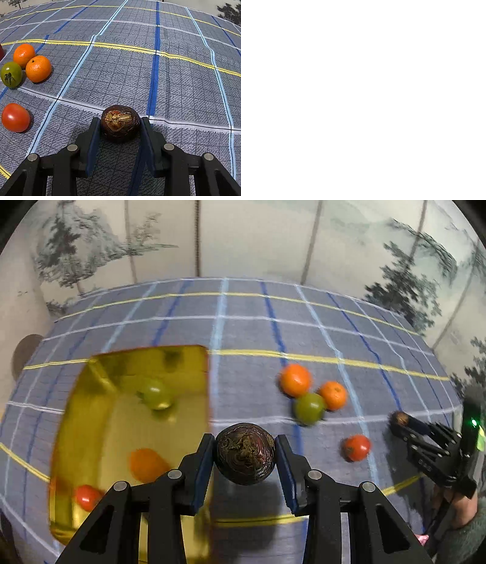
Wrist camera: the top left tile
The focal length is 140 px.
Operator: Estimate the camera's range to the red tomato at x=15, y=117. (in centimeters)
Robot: Estimated at 10.6 centimeters.
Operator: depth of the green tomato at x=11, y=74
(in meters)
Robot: Looks like 0.138 meters.
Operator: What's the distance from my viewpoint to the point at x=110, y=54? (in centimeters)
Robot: 19.1 centimeters or so.
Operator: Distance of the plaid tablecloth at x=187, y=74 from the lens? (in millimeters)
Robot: 168 millimeters, roughly.
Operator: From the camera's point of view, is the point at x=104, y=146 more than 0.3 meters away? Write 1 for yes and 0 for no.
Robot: 0
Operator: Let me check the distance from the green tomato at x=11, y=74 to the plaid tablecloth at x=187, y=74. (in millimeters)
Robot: approx 241 millimeters
